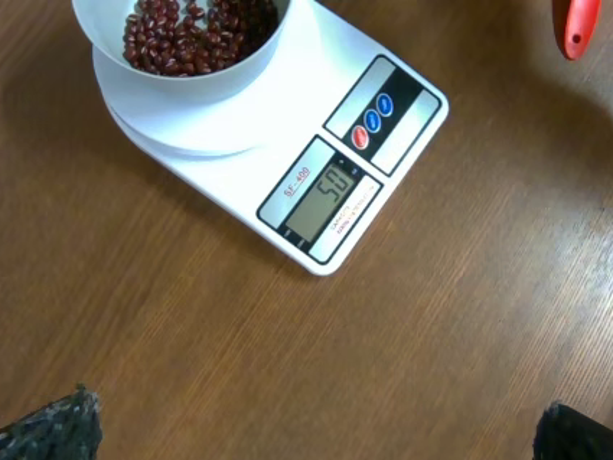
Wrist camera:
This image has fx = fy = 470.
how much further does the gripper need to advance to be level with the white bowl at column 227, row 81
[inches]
7.8 inches

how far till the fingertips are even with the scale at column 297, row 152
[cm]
23.1 centimeters

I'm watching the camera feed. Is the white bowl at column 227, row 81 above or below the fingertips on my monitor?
Above

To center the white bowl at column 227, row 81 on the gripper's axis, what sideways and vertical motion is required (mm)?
Left: 53 millimeters and up: 48 millimeters

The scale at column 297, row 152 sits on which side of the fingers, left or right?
Left

